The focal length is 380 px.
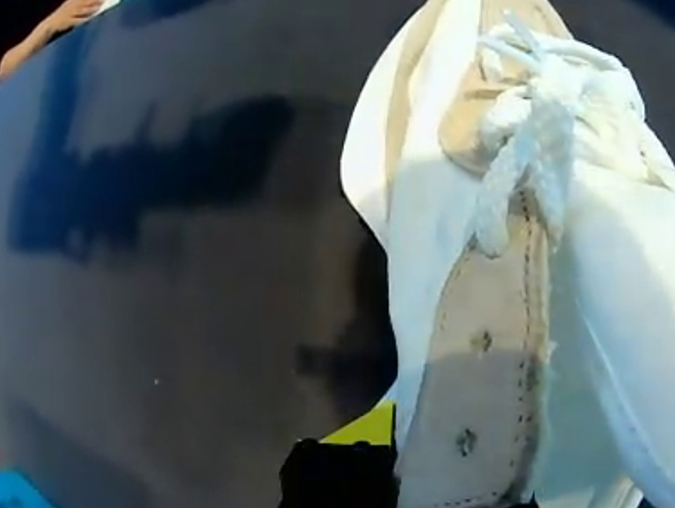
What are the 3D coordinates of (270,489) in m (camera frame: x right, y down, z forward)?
(-0.054, 0.162, 0.229)

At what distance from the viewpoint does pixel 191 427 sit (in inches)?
9.89

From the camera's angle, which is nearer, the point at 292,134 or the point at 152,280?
the point at 292,134

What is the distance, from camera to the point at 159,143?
28.3 cm

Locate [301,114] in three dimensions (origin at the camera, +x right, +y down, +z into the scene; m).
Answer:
(-0.027, -0.093, 0.244)

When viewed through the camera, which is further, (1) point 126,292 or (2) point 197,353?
(1) point 126,292

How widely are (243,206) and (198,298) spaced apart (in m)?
0.071

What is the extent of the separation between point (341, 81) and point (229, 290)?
0.515 feet

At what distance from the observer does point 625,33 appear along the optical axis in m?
0.181

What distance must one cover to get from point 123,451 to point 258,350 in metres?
0.194

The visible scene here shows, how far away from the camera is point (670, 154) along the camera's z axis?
0.168 metres

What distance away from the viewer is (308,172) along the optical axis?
238mm

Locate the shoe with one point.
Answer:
(560,269)

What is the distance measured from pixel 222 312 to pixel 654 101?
32.8 cm

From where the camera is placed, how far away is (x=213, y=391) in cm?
24.7

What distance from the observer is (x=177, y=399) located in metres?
0.257

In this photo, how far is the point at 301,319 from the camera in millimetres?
230
